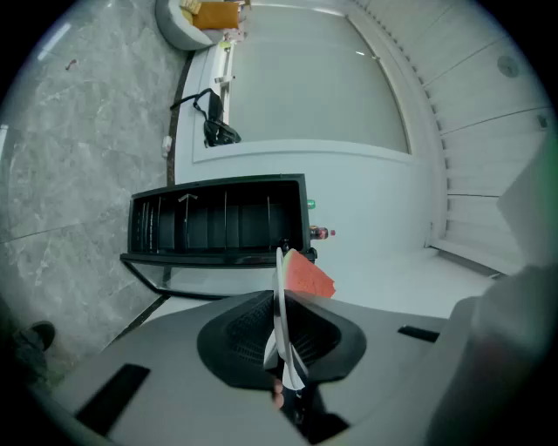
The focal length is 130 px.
Input: I want to know how far the spot at [376, 226] is from the camera.
Output: The spot at [376, 226] sits about 97.2 centimetres away.
Input: How far is the spot at [181, 242] located from the spot at [358, 199]?
Output: Around 136.8 centimetres, point to point.
Input: Need the camera-distance difference: the spot at [181, 242] minus the spot at [269, 258].
Output: 27.9 centimetres.
Input: Camera distance of the spot at [389, 250]?
Output: Roughly 97.7 centimetres.
Input: Measure the straight-line distance from the spot at [201, 166] to the spot at [376, 226].
Output: That's roughly 151.9 centimetres.
Input: Determine whether the spot at [358, 199] is located at a distance greater than 63 centimetres from the camera.
Output: yes
Input: Tell me the distance between the camera and the spot at [201, 166].
Output: Close to 91.4 centimetres.
